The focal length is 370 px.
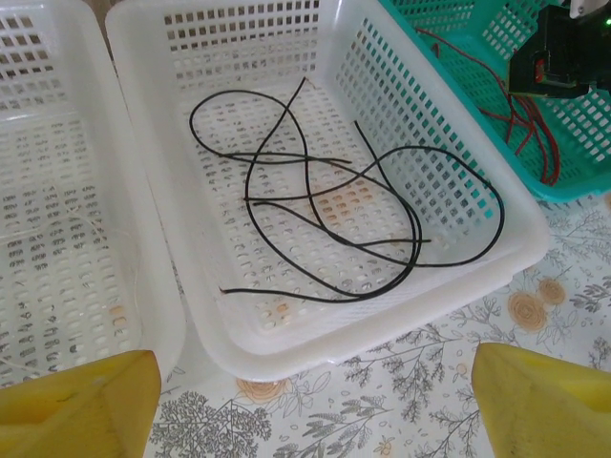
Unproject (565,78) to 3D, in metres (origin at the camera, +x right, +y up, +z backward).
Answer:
(0.233, 0.137, -0.333)

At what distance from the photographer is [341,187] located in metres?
0.387

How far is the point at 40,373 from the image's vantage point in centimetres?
26.9

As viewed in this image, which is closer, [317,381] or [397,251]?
[317,381]

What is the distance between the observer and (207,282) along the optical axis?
21.9cm

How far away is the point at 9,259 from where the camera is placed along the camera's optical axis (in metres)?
0.303

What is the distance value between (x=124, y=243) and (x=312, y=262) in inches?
6.55

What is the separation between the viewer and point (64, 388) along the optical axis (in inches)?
2.85

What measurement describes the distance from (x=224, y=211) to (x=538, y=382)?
314 mm

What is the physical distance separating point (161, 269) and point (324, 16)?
13.27 inches

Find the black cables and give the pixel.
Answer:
(250, 191)

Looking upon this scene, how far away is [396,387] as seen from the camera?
307 mm

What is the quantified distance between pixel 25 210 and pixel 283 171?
236mm

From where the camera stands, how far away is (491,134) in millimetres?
316

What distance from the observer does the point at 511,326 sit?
349 mm

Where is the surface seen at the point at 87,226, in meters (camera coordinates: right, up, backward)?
(-0.196, 0.003, -0.326)

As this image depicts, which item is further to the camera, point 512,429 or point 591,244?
point 591,244

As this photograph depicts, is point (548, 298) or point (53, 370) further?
point (548, 298)
